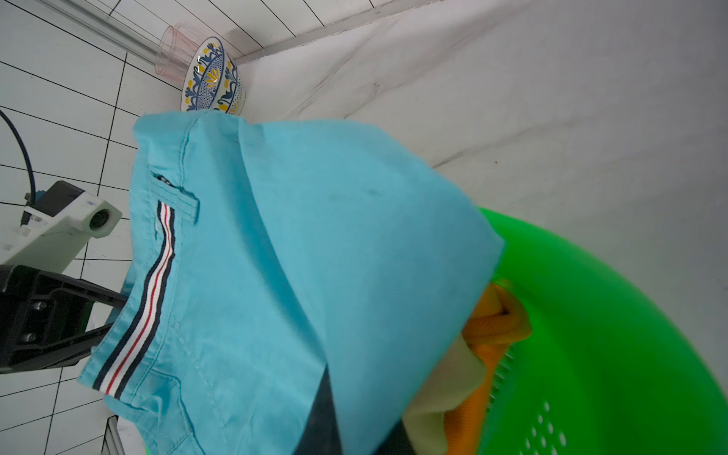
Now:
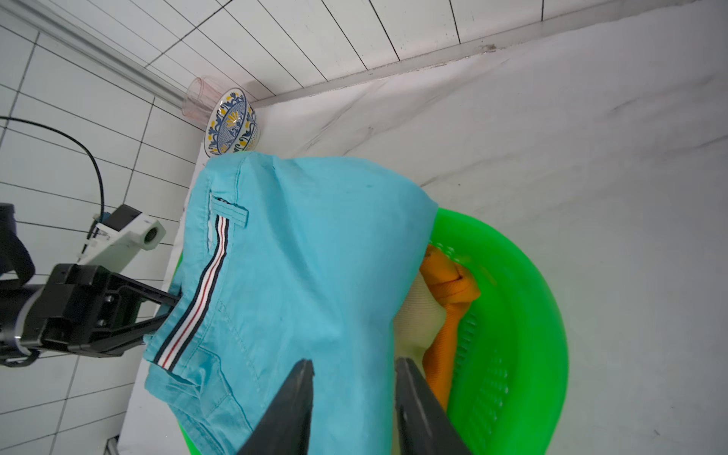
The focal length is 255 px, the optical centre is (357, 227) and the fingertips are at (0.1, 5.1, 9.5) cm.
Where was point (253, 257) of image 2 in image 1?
[210, 266]
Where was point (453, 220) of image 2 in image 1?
[504, 229]
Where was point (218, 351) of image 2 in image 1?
[178, 374]
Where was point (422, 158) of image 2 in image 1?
[444, 124]
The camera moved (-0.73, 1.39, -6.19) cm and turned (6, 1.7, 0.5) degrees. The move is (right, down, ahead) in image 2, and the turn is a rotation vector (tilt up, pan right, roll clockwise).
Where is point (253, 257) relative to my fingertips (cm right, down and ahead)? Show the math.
In image 1: (210, 266)
Lens distortion: small
Corrected for the turn = (210, 266) rotated by (-6, -1.7, -0.5) degrees = (197, 296)
Shift in x = 197 − 253 = -56 px
Pixels from centre = 197 − 357 = -160 px
Depth = (focal length × move right − pixels from centre × move ahead) / shift = (255 × (-0.73) − (-160) × (-6.19)) / (-56) = (-186.15 − 990.4) / (-56) = -1176.55 / (-56) = 21.0 cm
Right of the camera ≈ -8.6 cm
Down from the camera ≈ 2.3 cm
Offset = (right, down, depth) − fingertips = (-8.6, 2.3, 21.0) − (0.1, 5.1, 9.5) = (-8.7, -2.8, 11.5) cm
Between the fingers? no
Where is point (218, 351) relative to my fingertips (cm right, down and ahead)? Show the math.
In image 1: (178, 374)
Lens distortion: small
Corrected for the turn = (178, 374) rotated by (-6, -1.7, -0.5) degrees = (155, 418)
Shift in y = 418 − 351 = 67 px
Pixels from centre = 418 − 227 = 191 px
Depth = (focal length × move down − pixels from centre × move ahead) / shift = (255 × 1.39 − 191 × (-6.19)) / 67 = (354.45 − (-1182.29)) / 67 = 1536.74 / 67 = 22.9 cm
Right of the camera ≈ -12.5 cm
Down from the camera ≈ 10.3 cm
Offset = (right, down, depth) − fingertips = (-12.5, 10.3, 22.9) − (0.1, 5.1, 9.5) = (-12.6, 5.2, 13.4) cm
Between the fingers? no
